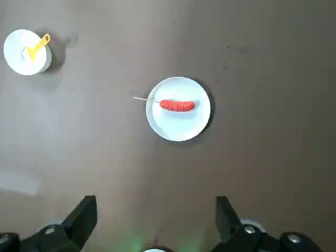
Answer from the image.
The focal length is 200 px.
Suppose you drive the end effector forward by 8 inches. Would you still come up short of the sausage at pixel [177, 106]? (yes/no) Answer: yes
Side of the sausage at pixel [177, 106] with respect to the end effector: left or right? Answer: Right, no doubt.
